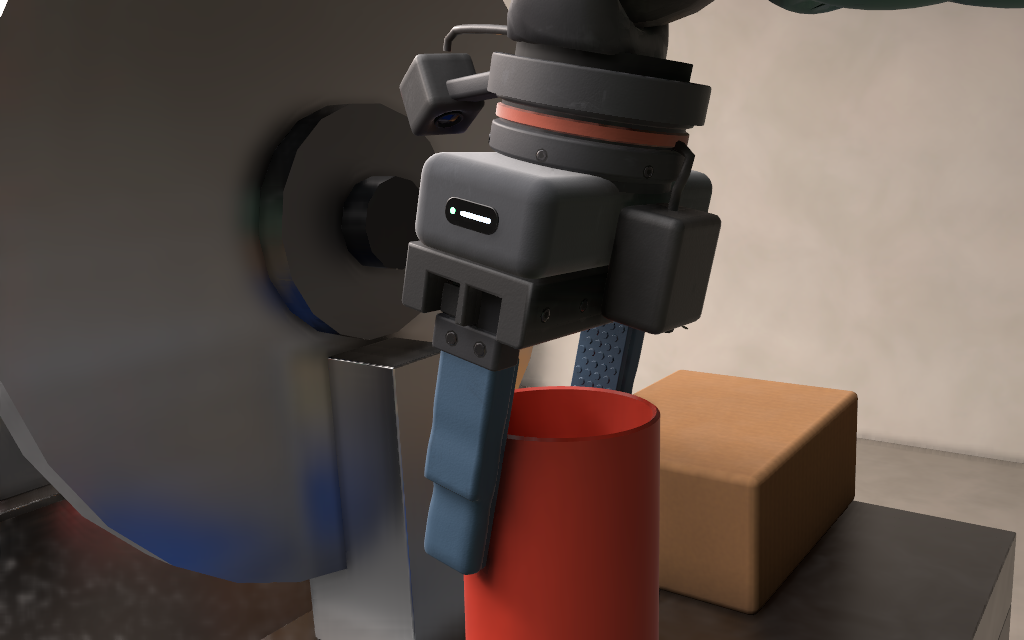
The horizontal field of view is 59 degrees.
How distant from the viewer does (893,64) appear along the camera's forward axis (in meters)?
3.298

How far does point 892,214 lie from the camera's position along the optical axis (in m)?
3.401

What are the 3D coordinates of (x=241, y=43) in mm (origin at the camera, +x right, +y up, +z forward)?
(-183, 187, 607)

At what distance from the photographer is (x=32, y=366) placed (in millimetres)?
513

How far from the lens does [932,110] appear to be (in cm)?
325.1

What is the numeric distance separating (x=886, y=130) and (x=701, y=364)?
1.243 m

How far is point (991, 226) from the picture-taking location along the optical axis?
321.0 centimetres

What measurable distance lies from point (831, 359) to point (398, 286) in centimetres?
325.2

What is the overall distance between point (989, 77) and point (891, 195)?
512 mm

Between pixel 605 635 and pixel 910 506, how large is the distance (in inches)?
119.50

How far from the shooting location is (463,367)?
0.894ft

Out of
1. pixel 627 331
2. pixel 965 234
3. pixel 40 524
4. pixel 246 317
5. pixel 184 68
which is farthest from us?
pixel 965 234

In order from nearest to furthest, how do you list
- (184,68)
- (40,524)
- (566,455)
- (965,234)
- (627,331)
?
(566,455) → (627,331) → (184,68) → (40,524) → (965,234)

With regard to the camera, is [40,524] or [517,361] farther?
[40,524]

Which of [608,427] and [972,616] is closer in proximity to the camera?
[608,427]

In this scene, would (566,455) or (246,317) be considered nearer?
(566,455)

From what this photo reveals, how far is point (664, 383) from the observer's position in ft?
3.465

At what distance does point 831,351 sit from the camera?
3.642 meters

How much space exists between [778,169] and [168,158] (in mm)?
3357

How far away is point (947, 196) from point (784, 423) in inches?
109.25

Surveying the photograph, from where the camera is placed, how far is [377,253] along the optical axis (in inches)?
25.85

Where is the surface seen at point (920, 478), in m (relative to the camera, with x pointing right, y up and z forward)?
(1.460, -0.567, 3.214)

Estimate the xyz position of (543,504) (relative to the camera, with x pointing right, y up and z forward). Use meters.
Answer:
(0.010, -0.058, 0.284)
